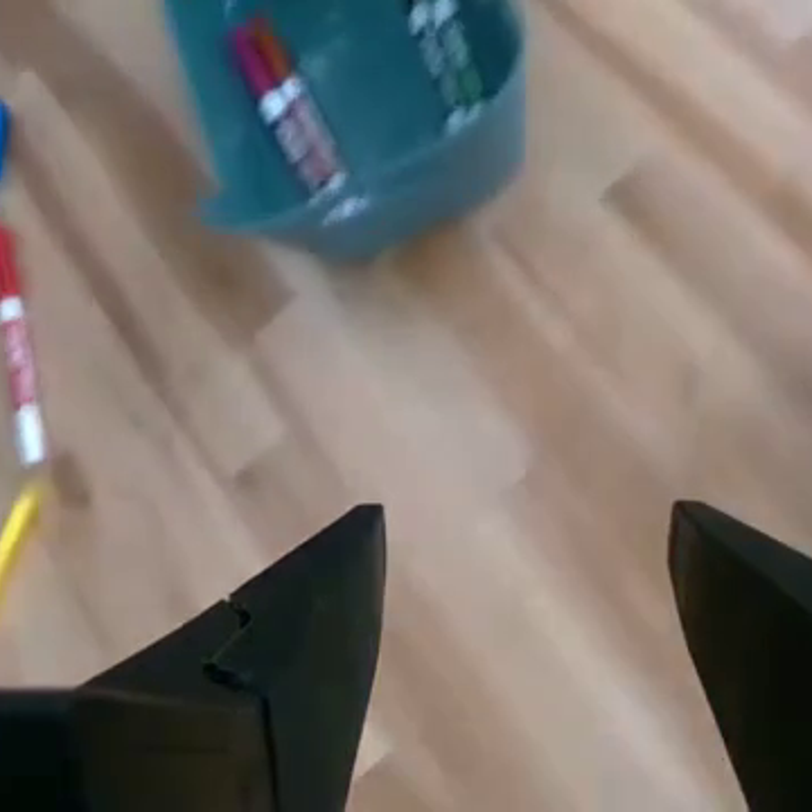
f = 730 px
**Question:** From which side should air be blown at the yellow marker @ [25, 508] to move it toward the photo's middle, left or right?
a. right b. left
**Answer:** b

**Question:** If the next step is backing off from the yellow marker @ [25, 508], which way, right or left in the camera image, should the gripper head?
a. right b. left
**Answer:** a

